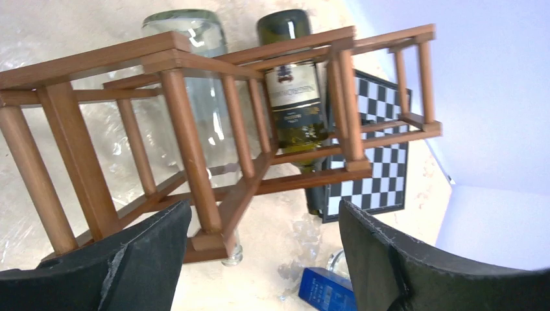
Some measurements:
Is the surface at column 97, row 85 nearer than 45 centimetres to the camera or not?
yes
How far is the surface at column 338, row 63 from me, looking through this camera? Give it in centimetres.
Looks like 23.7 centimetres.
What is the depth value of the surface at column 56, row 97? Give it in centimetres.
16.7 centimetres or so.
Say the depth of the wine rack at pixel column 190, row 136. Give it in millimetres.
Its depth is about 155 millimetres.
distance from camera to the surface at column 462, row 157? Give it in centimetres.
Somewhere near 86.9 centimetres.
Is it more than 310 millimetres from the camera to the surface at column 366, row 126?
yes
